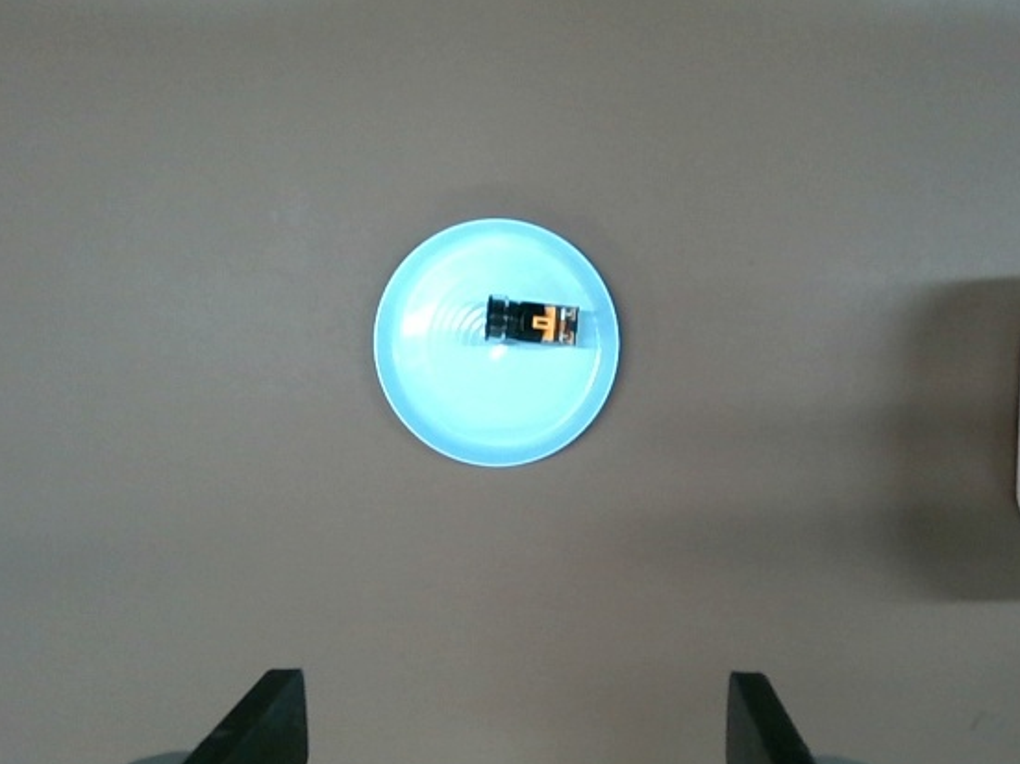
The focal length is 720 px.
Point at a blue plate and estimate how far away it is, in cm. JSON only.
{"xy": [495, 404], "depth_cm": 55.8}
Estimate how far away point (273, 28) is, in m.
0.533
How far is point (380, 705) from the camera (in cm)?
59.0
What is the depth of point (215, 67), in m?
0.536
